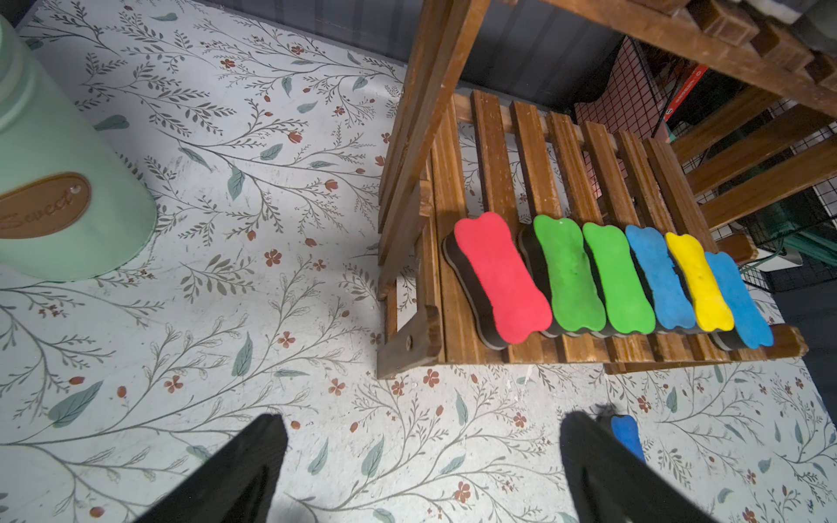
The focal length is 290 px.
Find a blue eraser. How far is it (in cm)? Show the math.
Location: (672, 306)
Edge pixels: (643, 228), (680, 327)
Size in pixels = sqrt((680 - 643)**2 + (327 - 228)**2) = 106 px
Physical size ~ 6.7 cm
Depth = focal length * physical size / size in pixels = 290 * 6.7 / 106 = 18.3 cm
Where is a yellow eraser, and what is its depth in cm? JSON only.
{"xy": [713, 313], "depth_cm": 19.7}
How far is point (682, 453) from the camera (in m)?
0.35
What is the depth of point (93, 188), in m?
0.20
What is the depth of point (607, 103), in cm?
47.5
